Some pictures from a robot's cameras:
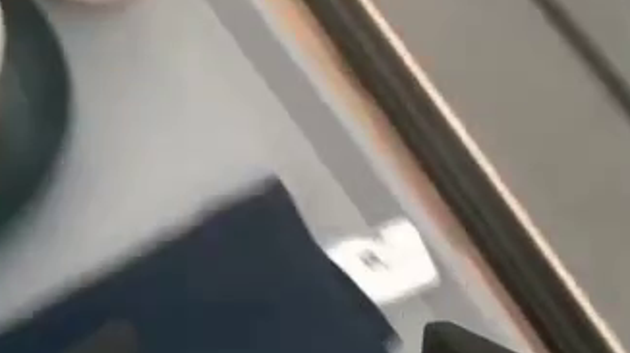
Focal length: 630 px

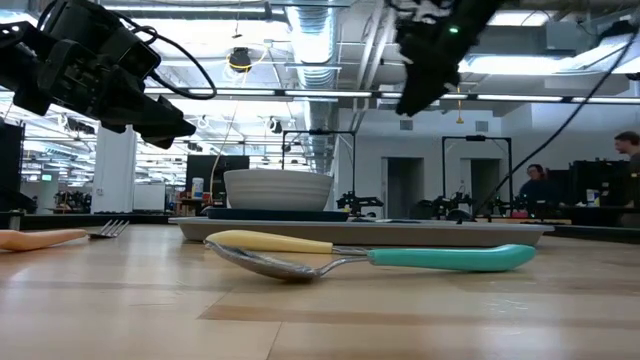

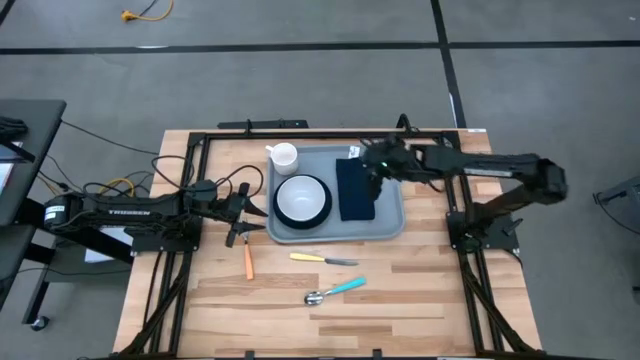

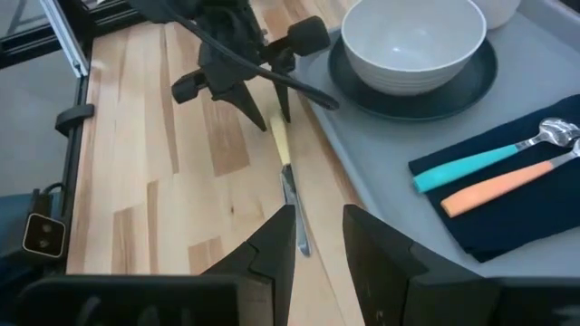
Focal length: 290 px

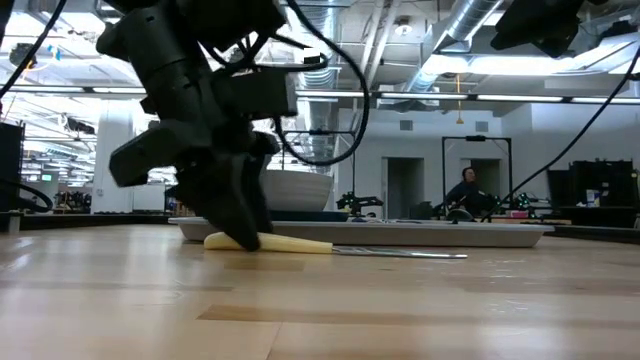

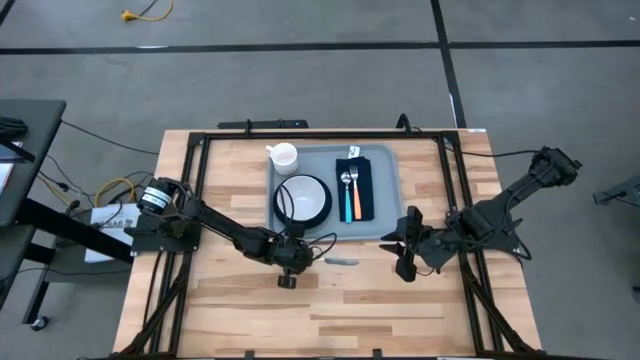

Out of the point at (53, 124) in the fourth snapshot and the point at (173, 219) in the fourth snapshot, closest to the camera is the point at (173, 219) in the fourth snapshot.
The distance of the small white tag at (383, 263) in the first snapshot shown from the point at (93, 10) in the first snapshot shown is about 0.212 m.
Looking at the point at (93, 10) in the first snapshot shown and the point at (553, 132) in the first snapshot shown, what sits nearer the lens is the point at (93, 10) in the first snapshot shown.
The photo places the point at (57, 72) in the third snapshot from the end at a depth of 0.523 m.
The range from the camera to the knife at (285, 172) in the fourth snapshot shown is 0.338 m.
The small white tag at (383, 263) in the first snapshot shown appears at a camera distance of 0.330 m.
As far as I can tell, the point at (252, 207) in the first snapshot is 0.321 m from the camera.
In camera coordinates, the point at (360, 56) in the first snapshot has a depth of 0.390 m.
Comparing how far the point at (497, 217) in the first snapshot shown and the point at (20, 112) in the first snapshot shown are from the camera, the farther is the point at (497, 217) in the first snapshot shown.
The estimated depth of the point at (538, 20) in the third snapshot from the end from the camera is 0.394 m.
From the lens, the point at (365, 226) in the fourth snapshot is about 0.085 m away.
